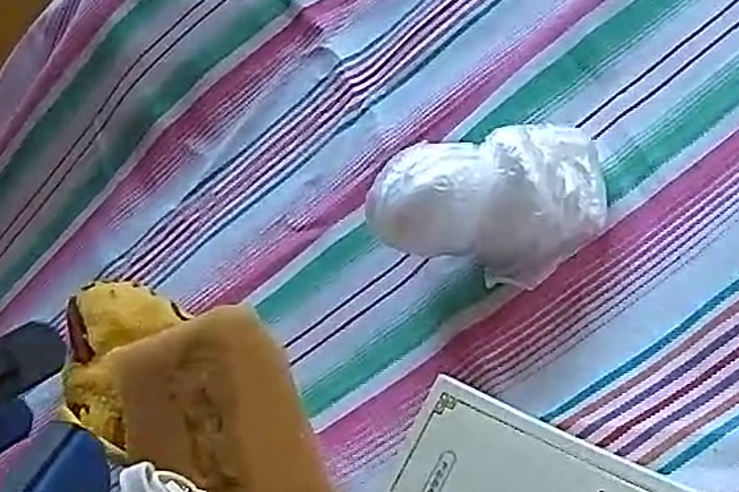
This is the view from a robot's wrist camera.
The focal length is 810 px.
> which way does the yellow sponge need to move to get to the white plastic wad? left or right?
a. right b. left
a.
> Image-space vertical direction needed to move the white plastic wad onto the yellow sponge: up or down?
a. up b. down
b.
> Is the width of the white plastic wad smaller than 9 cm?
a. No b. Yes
b.
